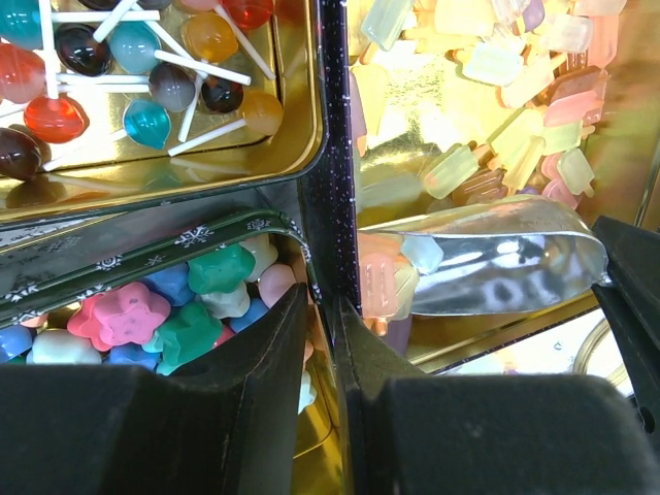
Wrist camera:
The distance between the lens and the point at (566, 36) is 18 centimetres.
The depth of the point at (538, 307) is 17 centimetres.
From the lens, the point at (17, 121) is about 12 centimetres away.
